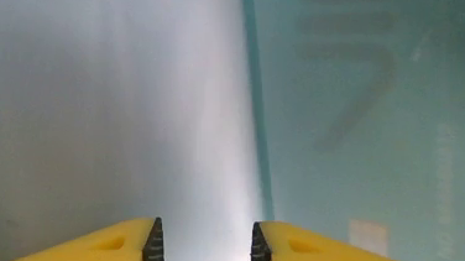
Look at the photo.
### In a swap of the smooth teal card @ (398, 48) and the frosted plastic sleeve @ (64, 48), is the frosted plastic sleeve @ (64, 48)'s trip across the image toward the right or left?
right

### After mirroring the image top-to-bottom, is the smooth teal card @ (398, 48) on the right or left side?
right

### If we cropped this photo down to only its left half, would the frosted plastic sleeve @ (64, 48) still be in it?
yes

